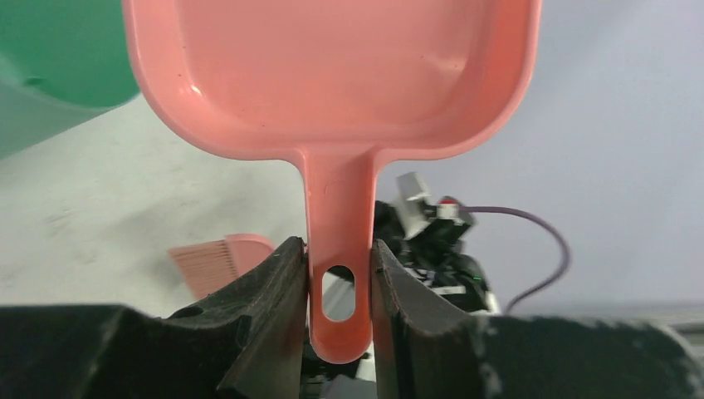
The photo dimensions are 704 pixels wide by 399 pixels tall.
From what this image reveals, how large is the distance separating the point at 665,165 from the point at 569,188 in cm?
16.2

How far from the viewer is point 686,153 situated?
655 millimetres

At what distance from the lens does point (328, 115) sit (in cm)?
14.5

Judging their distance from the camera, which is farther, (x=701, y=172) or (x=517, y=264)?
(x=517, y=264)

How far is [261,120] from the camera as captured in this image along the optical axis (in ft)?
0.47

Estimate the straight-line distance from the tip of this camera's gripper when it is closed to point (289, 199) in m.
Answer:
0.65

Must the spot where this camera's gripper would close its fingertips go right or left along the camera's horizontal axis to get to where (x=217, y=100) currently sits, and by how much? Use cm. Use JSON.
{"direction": "left", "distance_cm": 4.7}

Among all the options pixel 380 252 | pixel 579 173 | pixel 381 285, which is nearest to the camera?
pixel 381 285

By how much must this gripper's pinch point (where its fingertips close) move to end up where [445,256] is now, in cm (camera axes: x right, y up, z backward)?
(14.0, -5.7, -35.9)

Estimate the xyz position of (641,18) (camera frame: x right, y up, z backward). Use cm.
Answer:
(49.3, 31.3, -60.1)

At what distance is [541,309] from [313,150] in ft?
3.04

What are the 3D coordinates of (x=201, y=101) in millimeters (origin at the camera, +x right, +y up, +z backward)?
(-59, 40, -141)

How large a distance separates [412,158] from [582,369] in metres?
0.10

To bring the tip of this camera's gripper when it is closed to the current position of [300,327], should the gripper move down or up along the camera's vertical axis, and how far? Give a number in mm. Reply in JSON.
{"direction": "down", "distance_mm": 22}

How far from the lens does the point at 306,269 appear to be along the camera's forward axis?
12.8cm

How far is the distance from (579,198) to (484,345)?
0.85 metres

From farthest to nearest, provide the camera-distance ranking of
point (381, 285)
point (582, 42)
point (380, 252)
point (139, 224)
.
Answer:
point (582, 42), point (139, 224), point (380, 252), point (381, 285)

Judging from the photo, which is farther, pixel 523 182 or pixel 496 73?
pixel 523 182

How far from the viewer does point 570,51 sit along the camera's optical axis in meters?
0.64

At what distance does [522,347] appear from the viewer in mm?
31

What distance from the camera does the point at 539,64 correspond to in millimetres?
662

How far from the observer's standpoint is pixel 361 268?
13.5cm

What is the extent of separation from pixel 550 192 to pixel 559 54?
27.0 centimetres

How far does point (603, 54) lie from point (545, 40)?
0.341ft

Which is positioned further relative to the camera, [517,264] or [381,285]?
[517,264]

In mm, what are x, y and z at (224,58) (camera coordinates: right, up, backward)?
(-49, 57, -140)

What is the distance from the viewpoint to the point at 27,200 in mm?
374
